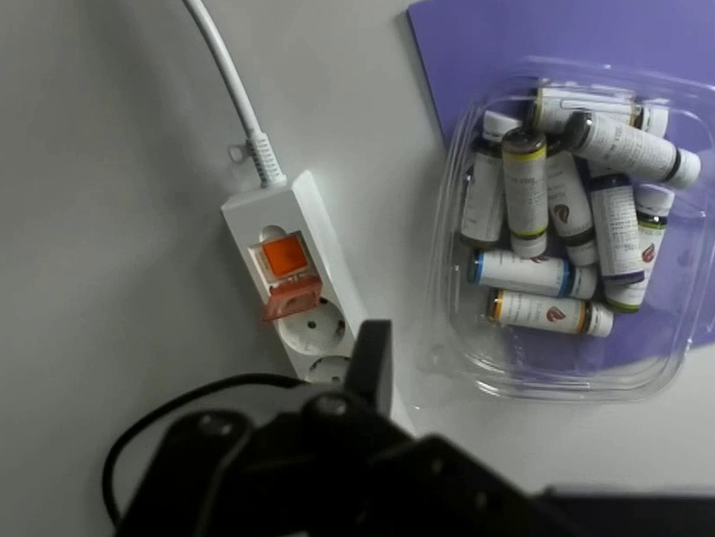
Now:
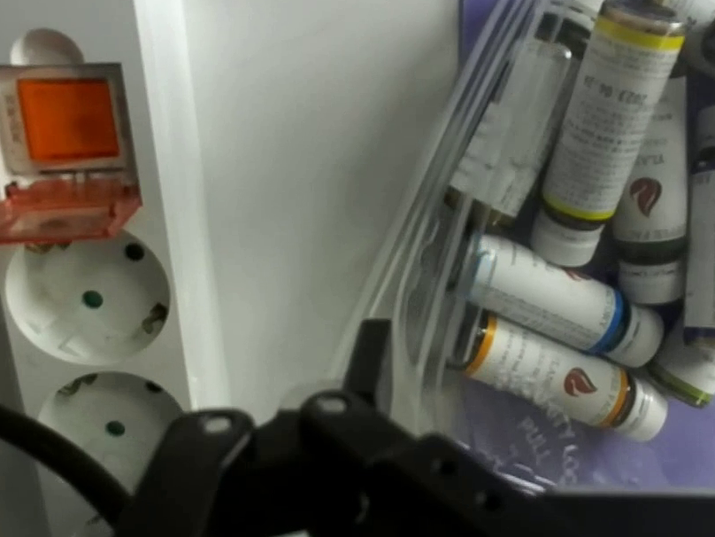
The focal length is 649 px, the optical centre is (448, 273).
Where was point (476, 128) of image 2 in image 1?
[464, 201]
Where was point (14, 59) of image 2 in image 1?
[260, 239]
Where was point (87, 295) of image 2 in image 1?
[309, 323]
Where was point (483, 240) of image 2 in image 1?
[484, 254]
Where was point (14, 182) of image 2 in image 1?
[271, 286]
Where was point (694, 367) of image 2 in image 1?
[620, 292]
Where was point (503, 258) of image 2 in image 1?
[494, 261]
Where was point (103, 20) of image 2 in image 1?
[289, 215]
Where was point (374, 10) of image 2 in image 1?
[401, 154]
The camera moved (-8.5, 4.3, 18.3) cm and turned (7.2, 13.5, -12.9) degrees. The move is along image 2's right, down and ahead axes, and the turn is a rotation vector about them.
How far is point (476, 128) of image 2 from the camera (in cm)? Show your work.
Match in image 1: (464, 201)
Lens distortion: small
Without the rotation = (464, 201) rotated by (-7.2, -13.5, 12.9) degrees = (317, 270)
Disparity in x = 317 − 476 = -159 px
Pixels from centre = 317 − 448 = -131 px
Depth = (focal length × move right − pixels from centre × move ahead) / disparity = (649 × (-8.5) − (-131) × 18.3) / (-159) = (-5516.5 − (-2397.3)) / (-159) = -3119.2 / (-159) = 19.6 cm
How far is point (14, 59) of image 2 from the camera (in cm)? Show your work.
Match in image 1: (260, 239)
Lens distortion: small
Without the rotation = (260, 239) rotated by (-7.2, -13.5, 12.9) degrees = (85, 257)
Disparity in y = 257 − 59 = 198 px
Pixels from centre = 257 − 273 = -16 px
Depth = (focal length × move down − pixels from centre × move ahead) / disparity = (649 × 4.3 − (-16) × 18.3) / 198 = (2790.7 − (-292.8)) / 198 = 3083.5 / 198 = 15.6 cm
